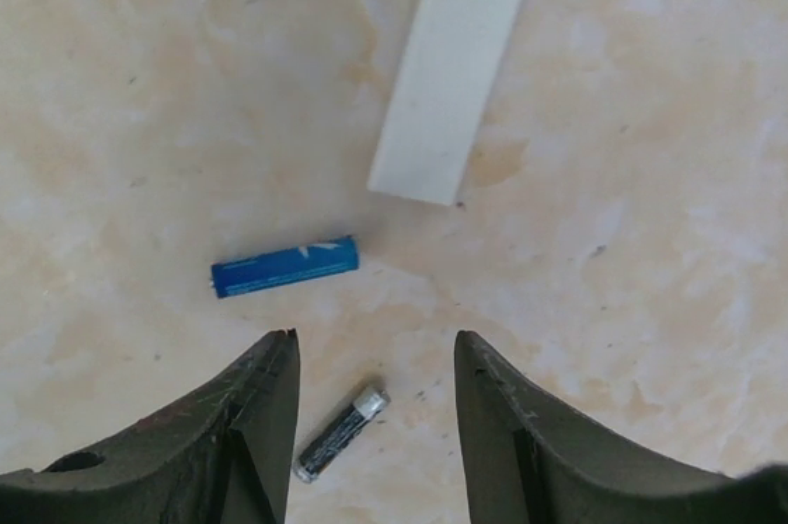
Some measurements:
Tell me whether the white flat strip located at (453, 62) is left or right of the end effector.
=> It's right for the white flat strip located at (453, 62).
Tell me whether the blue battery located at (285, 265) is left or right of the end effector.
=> It's left for the blue battery located at (285, 265).
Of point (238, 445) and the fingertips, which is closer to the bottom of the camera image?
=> Point (238, 445) is closer to the bottom edge than the fingertips.
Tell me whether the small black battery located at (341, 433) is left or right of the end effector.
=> It's left for the small black battery located at (341, 433).
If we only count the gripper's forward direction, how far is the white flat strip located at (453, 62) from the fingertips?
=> The white flat strip located at (453, 62): 7.2 centimeters.
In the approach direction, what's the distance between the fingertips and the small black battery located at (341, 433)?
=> Still 0.9 centimeters.
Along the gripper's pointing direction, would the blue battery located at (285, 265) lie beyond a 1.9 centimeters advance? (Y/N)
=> Y
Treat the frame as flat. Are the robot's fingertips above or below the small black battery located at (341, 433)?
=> The robot's fingertips appear above the small black battery located at (341, 433) in the frame.
